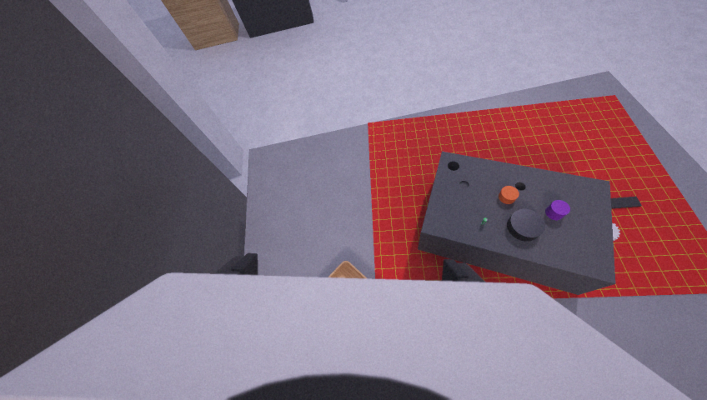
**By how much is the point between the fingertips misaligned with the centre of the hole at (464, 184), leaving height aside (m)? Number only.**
0.212

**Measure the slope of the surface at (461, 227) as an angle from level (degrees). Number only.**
0

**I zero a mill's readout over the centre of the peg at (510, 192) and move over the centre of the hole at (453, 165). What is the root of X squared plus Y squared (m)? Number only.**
0.082

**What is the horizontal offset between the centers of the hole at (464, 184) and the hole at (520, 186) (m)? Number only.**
0.072

